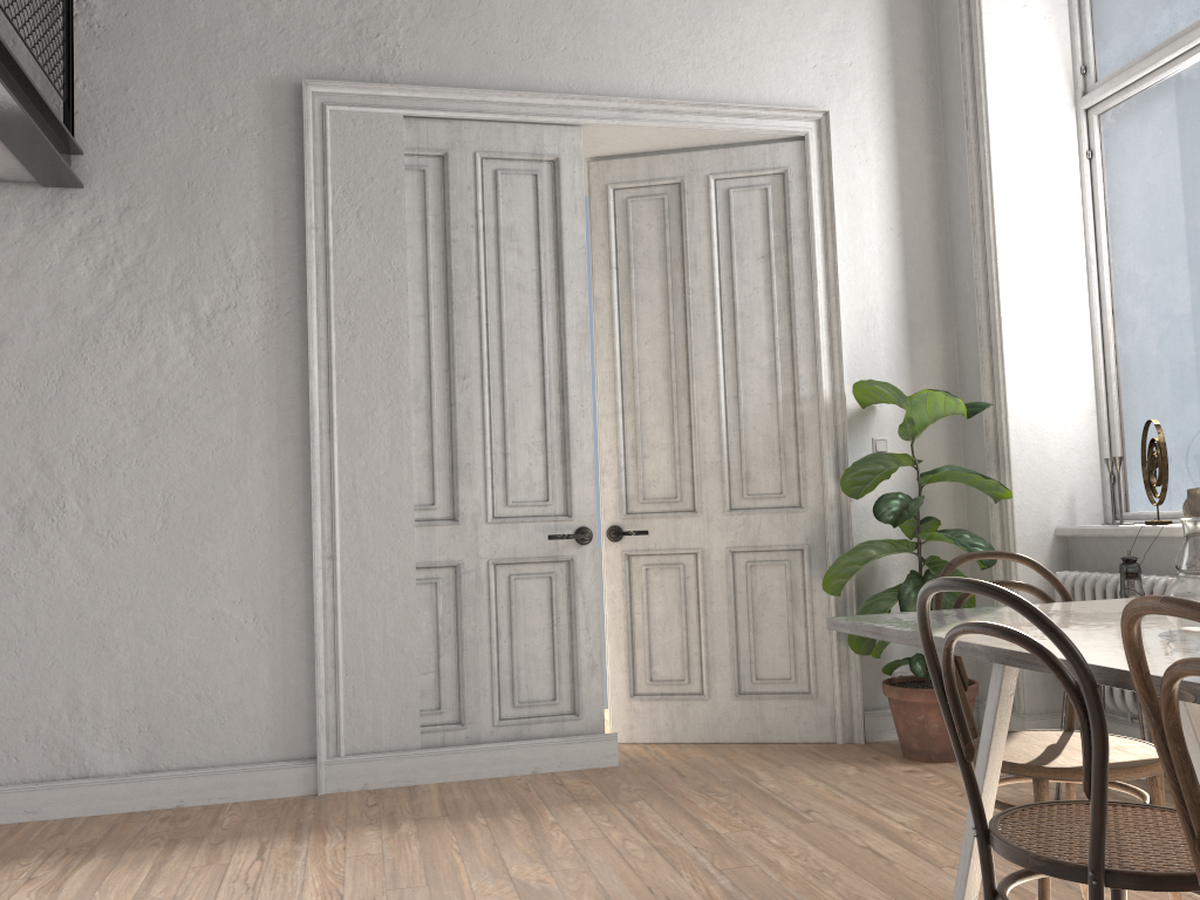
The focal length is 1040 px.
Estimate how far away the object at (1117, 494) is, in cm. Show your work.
Opposite edges: (1114, 456), (1122, 524)
True size ≈ 28.6 cm
Apparent size = sqrt((1122 - 1114)^2 + (524 - 456)^2) = 68 px
Depth = focal length * true size / apparent size = 1040 * 28.6 / 68 = 437.4 cm
